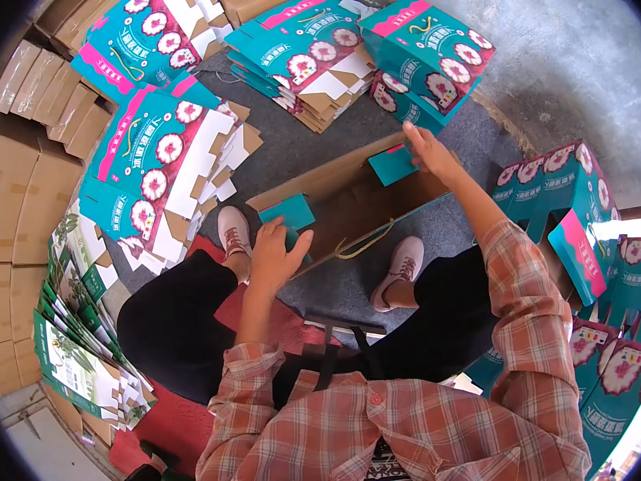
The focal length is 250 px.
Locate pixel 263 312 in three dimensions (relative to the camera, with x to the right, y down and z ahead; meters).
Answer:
(-0.084, 0.105, 0.343)

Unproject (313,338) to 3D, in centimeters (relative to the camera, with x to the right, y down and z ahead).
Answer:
(-2.3, 29.9, 71.4)

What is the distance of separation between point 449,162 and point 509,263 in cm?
17.9

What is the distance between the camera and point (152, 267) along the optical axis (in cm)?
66.7

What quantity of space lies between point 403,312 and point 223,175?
2.307ft

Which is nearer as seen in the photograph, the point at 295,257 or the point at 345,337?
the point at 295,257

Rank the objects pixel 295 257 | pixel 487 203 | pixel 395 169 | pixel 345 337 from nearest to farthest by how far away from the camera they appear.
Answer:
pixel 487 203, pixel 295 257, pixel 395 169, pixel 345 337

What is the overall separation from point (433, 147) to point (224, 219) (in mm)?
593

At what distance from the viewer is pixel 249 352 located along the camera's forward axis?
0.314 meters

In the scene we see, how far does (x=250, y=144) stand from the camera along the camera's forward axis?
70.9cm

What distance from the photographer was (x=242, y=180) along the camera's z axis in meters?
0.752

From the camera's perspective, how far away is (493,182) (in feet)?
2.519

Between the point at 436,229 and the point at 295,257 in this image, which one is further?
the point at 436,229

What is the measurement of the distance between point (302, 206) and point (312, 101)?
1.326ft

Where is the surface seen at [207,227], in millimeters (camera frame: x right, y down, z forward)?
(-367, -41, 743)

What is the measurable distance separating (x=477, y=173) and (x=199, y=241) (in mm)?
1017

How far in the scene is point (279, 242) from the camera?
385mm

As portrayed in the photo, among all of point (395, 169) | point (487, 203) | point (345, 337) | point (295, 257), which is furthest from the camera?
point (345, 337)

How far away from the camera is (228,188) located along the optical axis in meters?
0.708

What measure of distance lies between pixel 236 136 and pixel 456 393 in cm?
80.1

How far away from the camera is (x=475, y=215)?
0.290 metres

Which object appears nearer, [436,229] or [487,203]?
[487,203]

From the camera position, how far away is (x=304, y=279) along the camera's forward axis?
734mm
